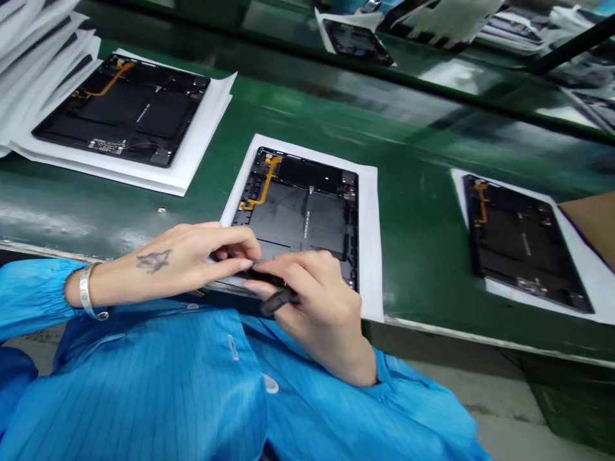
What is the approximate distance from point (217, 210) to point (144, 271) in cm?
13.3

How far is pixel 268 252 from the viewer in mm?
234

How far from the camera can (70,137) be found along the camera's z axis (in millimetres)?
130

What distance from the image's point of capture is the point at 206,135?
0.741 feet

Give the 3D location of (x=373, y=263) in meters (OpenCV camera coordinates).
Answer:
(0.066, 0.050, 0.299)

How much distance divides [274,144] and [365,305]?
287 mm

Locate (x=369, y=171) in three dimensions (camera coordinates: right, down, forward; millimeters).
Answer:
(81, -116, 379)

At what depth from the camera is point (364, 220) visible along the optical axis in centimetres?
32.7

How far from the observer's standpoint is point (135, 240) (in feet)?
0.512

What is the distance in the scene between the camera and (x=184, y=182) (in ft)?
0.637

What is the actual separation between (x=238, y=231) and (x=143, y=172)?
0.478 ft

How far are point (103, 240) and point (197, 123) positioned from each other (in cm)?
22.7

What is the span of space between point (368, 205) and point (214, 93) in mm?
300

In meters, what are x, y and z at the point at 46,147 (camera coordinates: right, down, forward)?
(-0.257, -0.120, 0.115)

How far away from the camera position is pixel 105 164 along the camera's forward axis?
0.149 m

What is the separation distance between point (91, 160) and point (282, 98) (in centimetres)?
37.8

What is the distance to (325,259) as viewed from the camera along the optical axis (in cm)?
19.2

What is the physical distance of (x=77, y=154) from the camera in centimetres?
13.3
